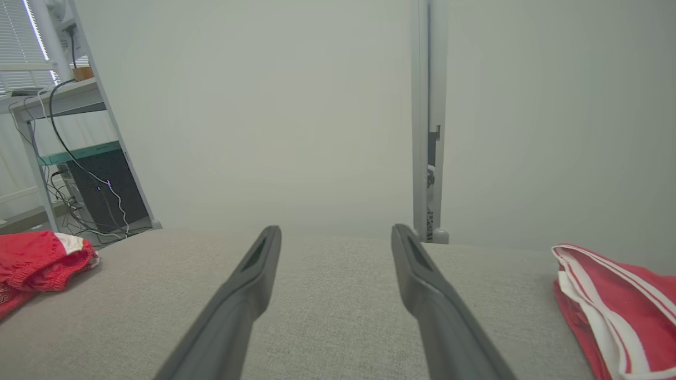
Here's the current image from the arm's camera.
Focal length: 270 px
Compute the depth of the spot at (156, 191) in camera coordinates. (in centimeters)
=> 95.3 centimeters.
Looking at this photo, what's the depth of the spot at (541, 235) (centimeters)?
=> 61.9 centimeters.
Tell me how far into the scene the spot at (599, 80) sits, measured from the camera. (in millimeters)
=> 500 millimeters.
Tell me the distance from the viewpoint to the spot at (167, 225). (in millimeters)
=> 995 millimeters.
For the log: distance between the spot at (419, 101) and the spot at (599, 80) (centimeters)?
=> 31.9 centimeters.
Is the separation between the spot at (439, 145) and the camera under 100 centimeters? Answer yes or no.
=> Yes.
